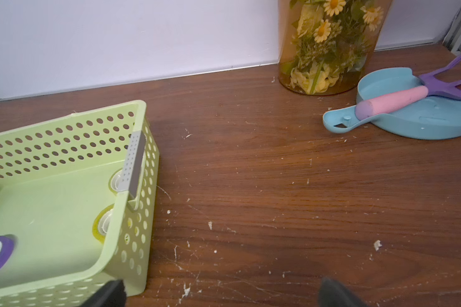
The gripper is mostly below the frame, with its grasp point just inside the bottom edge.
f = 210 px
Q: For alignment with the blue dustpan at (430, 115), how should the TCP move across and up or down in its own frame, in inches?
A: 11.2 in right and 1.1 in up
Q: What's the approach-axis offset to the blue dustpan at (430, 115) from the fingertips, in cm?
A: 22.8 cm
